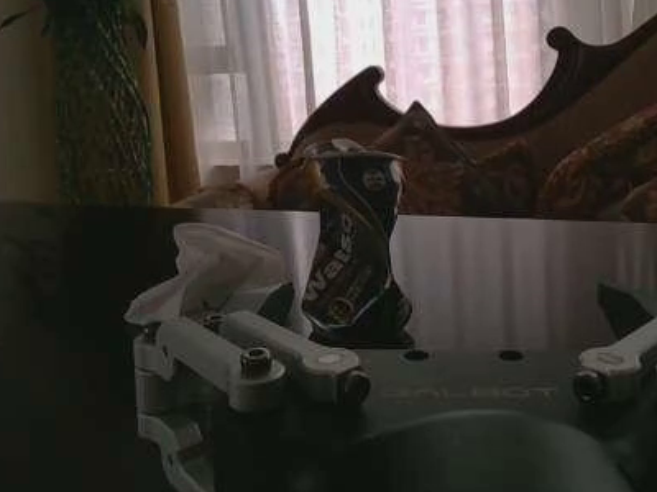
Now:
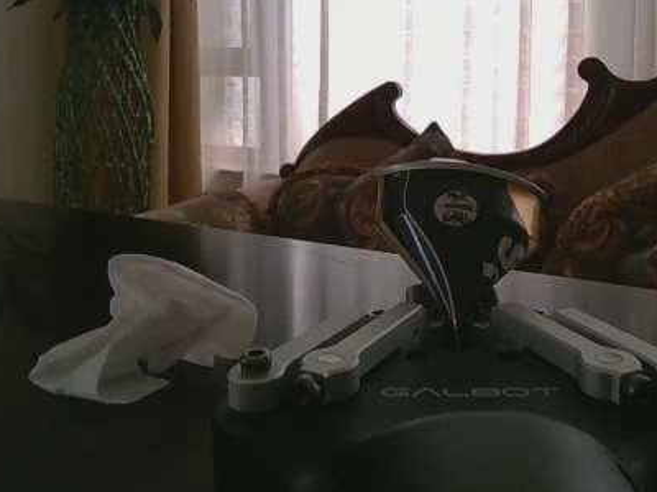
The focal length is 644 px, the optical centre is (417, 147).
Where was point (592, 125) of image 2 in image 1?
[564, 90]
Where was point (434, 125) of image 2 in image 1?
[416, 104]
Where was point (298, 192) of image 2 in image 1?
[294, 179]
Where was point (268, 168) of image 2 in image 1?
[262, 159]
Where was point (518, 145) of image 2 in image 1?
[497, 115]
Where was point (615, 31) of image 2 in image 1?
[580, 1]
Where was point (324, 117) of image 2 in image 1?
[312, 105]
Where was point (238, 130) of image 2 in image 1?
[230, 125]
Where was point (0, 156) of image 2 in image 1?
[2, 172]
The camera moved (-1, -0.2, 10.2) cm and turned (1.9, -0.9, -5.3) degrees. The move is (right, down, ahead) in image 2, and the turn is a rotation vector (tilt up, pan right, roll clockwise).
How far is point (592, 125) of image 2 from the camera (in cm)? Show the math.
Match in image 1: (564, 90)
Lens distortion: small
Without the rotation = (564, 90) rotated by (-1.9, 0.9, 5.3) degrees = (578, 126)
Shift in x = 578 - 592 = -14 px
Pixels from centre = 578 - 417 = 161 px
Depth = (focal length * move right - pixels from centre * move ahead) / shift = (644 * (-1) - 161 * 10.2) / (-14) = (-644 - 1642.2) / (-14) = -2286.2 / (-14) = 163.3 cm
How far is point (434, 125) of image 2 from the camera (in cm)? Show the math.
Match in image 1: (416, 104)
Lens distortion: small
Without the rotation = (416, 104) rotated by (-1.9, 0.9, 5.3) degrees = (429, 126)
Shift in x = 429 - 434 = -5 px, too small to triangulate
Depth ≈ 152.6 cm
